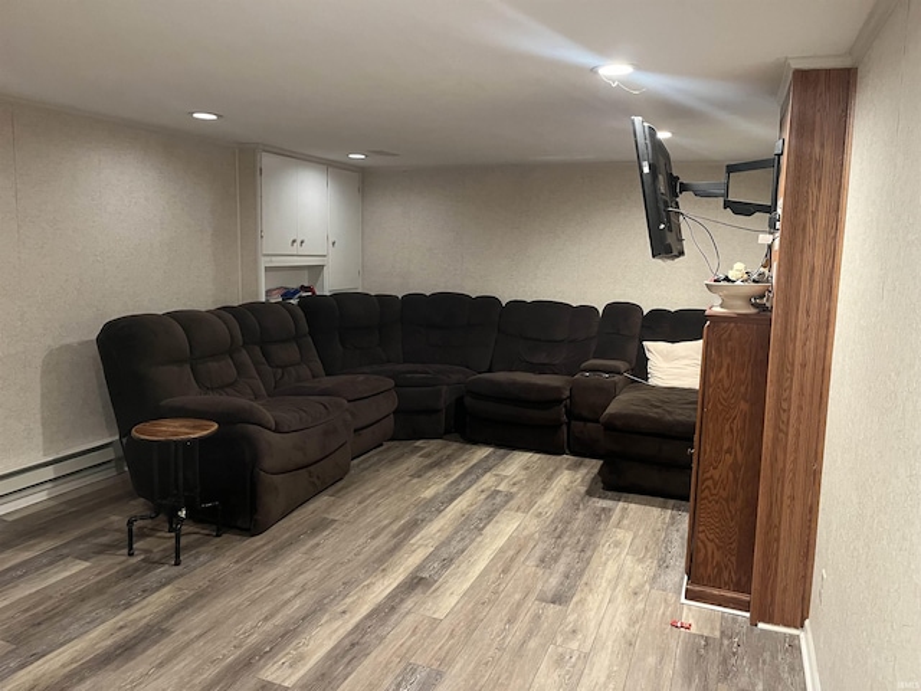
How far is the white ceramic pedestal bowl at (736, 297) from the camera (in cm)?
277.7
